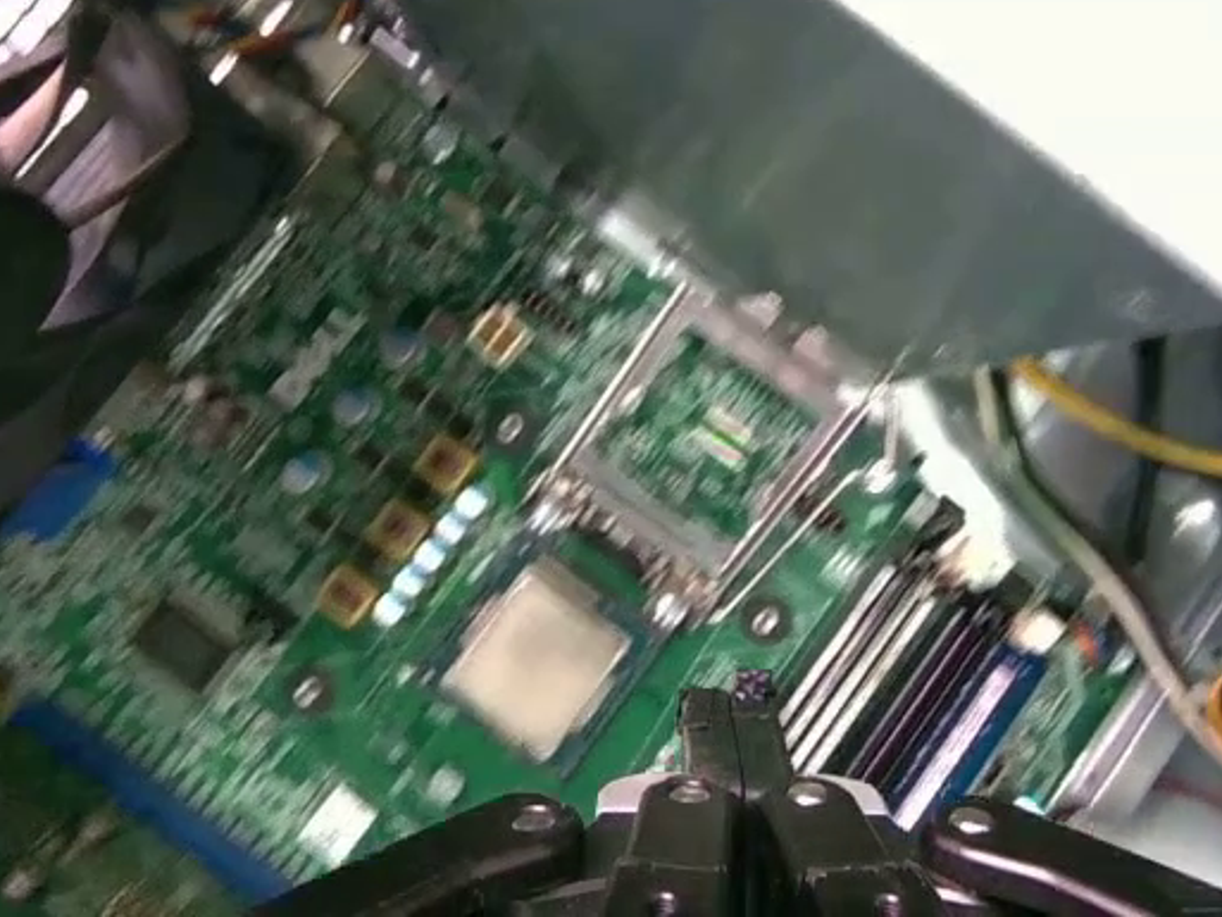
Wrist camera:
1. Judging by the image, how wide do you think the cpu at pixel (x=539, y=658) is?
32 millimetres
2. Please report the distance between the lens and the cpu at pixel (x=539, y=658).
214 millimetres
